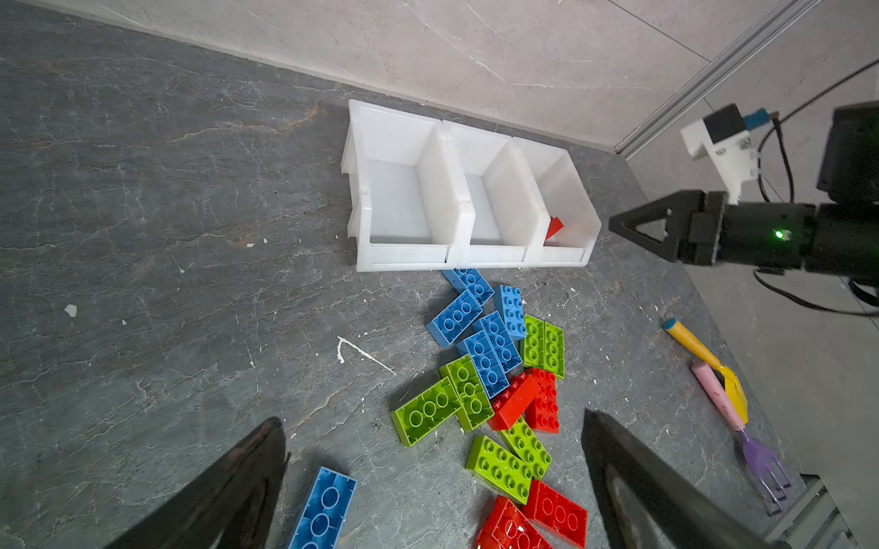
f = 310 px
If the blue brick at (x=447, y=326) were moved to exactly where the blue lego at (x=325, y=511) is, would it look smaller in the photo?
No

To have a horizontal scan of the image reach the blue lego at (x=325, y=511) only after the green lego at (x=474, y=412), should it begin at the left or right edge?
Right

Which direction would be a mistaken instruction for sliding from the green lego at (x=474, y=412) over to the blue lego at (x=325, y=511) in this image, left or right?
Right

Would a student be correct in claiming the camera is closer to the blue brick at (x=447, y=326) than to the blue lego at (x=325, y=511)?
No

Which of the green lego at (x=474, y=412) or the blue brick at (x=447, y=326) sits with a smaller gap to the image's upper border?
The blue brick

